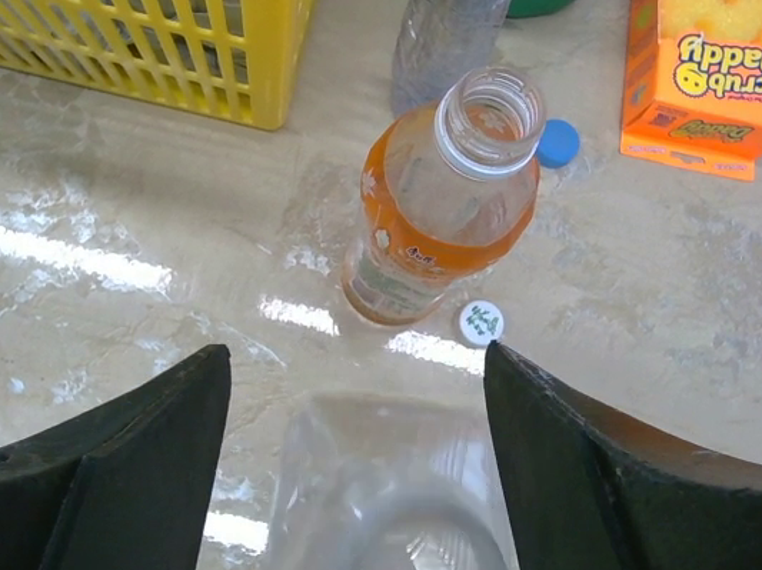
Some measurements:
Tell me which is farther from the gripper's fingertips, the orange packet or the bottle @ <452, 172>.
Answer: orange packet
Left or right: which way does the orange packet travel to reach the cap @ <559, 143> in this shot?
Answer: left
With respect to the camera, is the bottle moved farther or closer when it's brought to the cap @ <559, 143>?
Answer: farther
